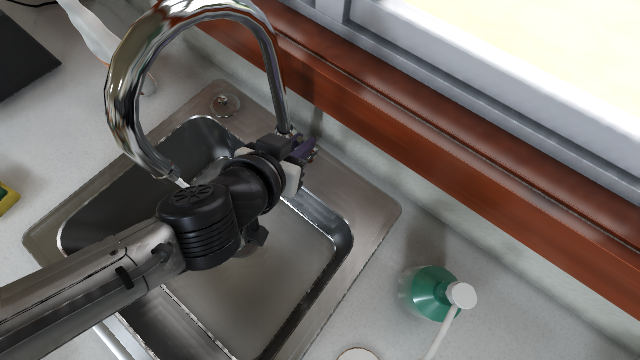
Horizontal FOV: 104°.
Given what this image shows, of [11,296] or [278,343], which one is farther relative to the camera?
[278,343]

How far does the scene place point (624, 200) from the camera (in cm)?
29.3

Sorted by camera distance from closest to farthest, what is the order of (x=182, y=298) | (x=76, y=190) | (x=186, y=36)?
(x=76, y=190) → (x=182, y=298) → (x=186, y=36)

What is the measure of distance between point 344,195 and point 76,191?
1.757 ft

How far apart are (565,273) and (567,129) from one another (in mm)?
236

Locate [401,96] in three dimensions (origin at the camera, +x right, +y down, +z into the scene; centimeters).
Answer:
(11.1, -11.3, 34.2)

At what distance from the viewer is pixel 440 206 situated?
466 millimetres

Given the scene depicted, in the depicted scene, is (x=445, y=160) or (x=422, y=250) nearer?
(x=445, y=160)

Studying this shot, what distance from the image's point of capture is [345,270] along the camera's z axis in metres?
0.461

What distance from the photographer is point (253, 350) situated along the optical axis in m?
0.556

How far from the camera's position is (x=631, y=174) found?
0.287 m

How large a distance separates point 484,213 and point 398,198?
0.558 feet

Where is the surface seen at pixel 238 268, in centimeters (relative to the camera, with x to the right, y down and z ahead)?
(-20.0, 21.7, 61.9)

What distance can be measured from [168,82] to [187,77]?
1.80 inches

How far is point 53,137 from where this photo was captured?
55.2cm

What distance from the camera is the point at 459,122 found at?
32.9cm

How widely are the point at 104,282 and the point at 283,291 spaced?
500mm

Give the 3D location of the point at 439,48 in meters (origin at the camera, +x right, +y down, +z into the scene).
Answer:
(0.149, -0.164, 0.315)

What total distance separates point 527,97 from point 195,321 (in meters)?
0.725

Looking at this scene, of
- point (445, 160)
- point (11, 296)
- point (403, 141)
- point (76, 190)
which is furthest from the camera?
point (76, 190)

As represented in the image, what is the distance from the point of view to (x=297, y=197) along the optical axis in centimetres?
59.6

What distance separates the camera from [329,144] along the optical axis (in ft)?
1.842

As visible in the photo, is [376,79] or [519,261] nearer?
[376,79]
